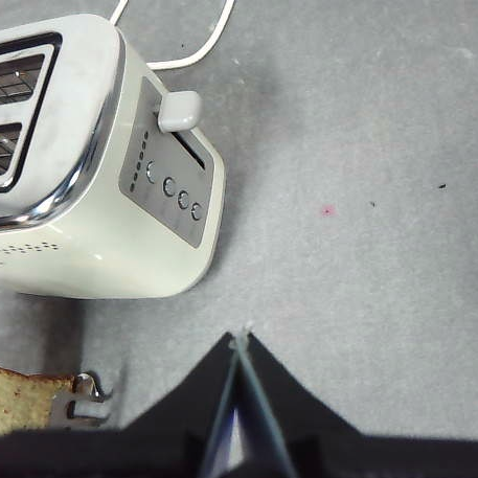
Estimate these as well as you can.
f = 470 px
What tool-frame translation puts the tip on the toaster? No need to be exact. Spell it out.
left by ten centimetres / up by two centimetres / forward by fourteen centimetres
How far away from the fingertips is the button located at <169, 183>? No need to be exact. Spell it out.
twenty-one centimetres
